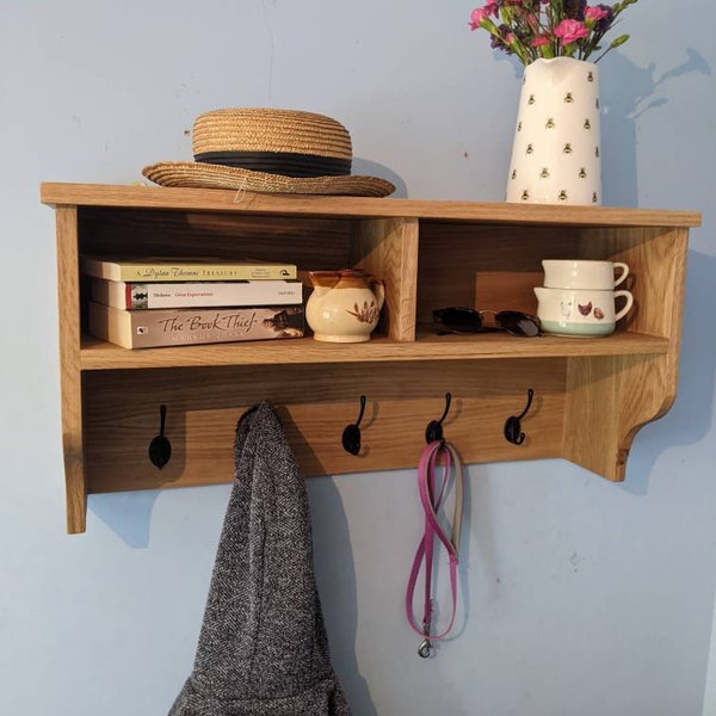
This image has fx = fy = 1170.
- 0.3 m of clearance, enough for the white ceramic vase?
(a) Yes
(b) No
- (a) Yes
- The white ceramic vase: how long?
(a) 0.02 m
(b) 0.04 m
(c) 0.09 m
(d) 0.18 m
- (d) 0.18 m
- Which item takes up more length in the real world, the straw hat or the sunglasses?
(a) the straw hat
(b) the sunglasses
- (a) the straw hat
